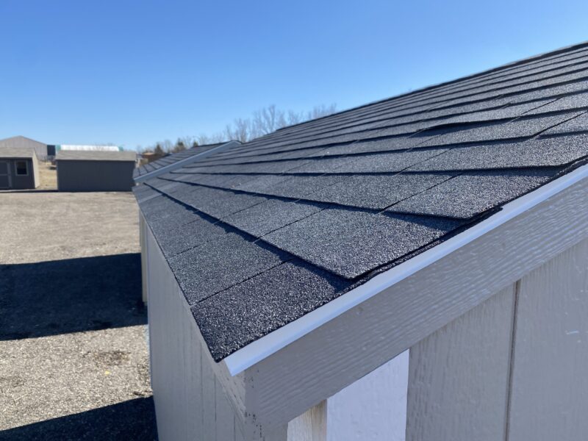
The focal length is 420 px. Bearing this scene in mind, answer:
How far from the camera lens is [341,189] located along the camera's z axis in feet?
6.55

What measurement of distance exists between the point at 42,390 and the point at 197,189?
3.89 m

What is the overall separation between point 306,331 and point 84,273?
483 inches

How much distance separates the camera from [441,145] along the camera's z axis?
2.14 m

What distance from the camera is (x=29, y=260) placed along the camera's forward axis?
13.0m

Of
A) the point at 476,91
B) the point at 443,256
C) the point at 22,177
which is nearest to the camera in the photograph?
the point at 443,256

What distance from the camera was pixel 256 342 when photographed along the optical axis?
0.89 meters

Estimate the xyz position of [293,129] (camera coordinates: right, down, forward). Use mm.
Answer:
(-7, -1777, 8281)

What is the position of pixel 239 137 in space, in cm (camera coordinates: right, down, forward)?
(-723, -1101, 5584)

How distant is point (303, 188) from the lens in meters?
2.37

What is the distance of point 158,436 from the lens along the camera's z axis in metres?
4.90

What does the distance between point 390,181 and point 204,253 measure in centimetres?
85

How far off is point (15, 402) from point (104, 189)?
104 feet

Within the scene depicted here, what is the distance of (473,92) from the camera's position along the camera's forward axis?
3.77 metres

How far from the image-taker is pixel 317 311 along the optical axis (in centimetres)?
92

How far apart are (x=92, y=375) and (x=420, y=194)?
6394 mm

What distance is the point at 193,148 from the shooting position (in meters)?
14.2

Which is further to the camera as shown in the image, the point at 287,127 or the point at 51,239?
the point at 51,239

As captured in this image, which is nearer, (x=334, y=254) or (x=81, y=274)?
(x=334, y=254)

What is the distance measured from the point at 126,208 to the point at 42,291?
49.5 ft

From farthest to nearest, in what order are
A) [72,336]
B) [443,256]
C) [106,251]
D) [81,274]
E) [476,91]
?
[106,251] → [81,274] → [72,336] → [476,91] → [443,256]

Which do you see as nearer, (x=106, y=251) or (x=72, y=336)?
(x=72, y=336)

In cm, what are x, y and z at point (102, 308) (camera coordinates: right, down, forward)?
(-408, 187, 902)
